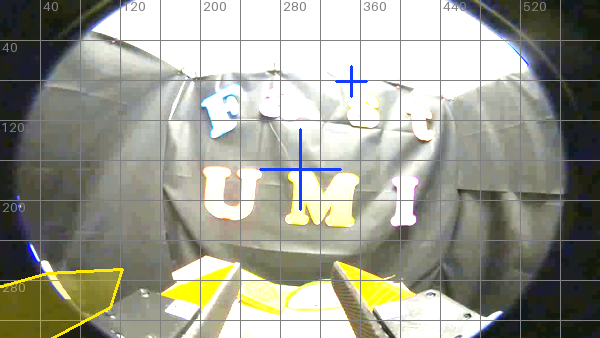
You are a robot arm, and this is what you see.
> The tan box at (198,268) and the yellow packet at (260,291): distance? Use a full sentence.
The straight-line distance between the tan box at (198,268) and the yellow packet at (260,291) is 28.8 cm.
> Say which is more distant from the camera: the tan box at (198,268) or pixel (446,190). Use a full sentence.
When the tan box at (198,268) and pixel (446,190) are compared by camera distance, the farther is pixel (446,190).
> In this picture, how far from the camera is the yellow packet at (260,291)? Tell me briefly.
The yellow packet at (260,291) sits 56.0 cm from the camera.
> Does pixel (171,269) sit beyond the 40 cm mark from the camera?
yep
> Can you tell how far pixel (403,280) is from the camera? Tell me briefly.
Along the camera's viewing axis, pixel (403,280) is 73.9 cm out.
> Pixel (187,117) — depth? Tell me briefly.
Pixel (187,117) has a depth from the camera of 97.4 cm.
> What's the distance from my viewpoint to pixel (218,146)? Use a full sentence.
Judging by eye, pixel (218,146) is 95.2 cm from the camera.
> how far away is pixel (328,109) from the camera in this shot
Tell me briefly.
Pixel (328,109) sits 91.6 cm from the camera.
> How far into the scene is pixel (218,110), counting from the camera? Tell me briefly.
From the lens, pixel (218,110) is about 97.3 cm away.
